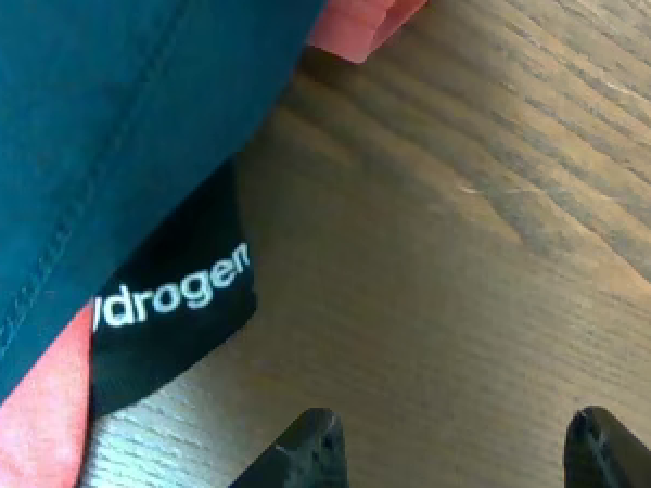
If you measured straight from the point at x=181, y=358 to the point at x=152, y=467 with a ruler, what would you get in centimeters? 3.7
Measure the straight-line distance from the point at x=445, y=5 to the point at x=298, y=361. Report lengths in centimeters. 12.4
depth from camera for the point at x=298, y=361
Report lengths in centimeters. 21.2
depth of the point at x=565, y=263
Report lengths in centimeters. 23.0
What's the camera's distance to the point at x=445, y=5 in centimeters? 22.9
